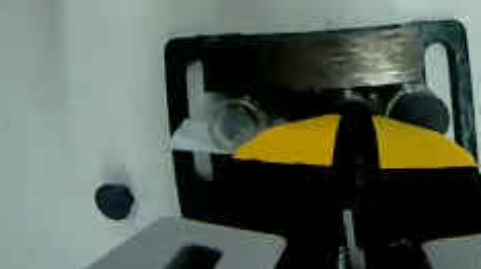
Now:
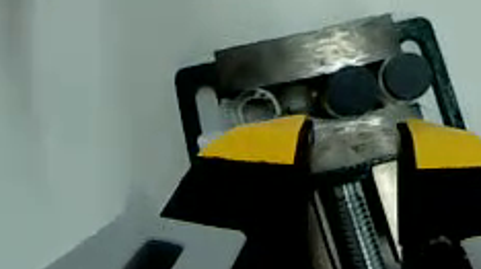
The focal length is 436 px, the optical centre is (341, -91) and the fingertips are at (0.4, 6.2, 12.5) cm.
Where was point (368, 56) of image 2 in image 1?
[383, 79]
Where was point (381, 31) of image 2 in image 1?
[403, 46]
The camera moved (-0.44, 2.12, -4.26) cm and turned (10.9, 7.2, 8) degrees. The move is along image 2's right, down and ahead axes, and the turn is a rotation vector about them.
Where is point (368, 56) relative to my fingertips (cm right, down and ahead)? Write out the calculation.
In image 1: (383, 79)
Lens distortion: large, but it mostly cancels out here
Without the rotation = (383, 79) rotated by (-10.9, -7.2, -8) degrees = (361, 177)
Parallax in y = 177 - 56 = 121 px
Pixels from centre = 177 - (-91) = 268 px
Depth = (focal length * move down - pixels from centre * move ahead) / parallax = (436 * 2.12 - 268 * (-4.26)) / 121 = (924.32 - (-1141.68)) / 121 = 2066 / 121 = 17.1 cm
Right of the camera: about 1.1 cm
Down from the camera: about 6.0 cm
From the fingertips = (right, down, depth) - fingertips = (1.1, 6.0, 17.1) - (0.4, 6.2, 12.5) = (0.7, -0.2, 4.6) cm
Is that point where the fingertips would close? no
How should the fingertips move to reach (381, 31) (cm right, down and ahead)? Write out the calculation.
In image 1: (403, 46)
Lens distortion: small
Without the rotation = (403, 46) rotated by (-10.9, -7.2, -8) degrees = (376, 134)
Parallax in y = 134 - 31 = 103 px
Pixels from centre = 134 - (-91) = 225 px
Depth = (focal length * move down - pixels from centre * move ahead) / parallax = (436 * 2.12 - 225 * (-4.26)) / 103 = (924.32 - (-958.5)) / 103 = 1882.82 / 103 = 18.3 cm
Right of the camera: about 1.7 cm
Down from the camera: about 5.3 cm
From the fingertips = (right, down, depth) - fingertips = (1.7, 5.3, 18.3) - (0.4, 6.2, 12.5) = (1.3, -0.9, 5.8) cm
Is that point where the fingertips would close? no
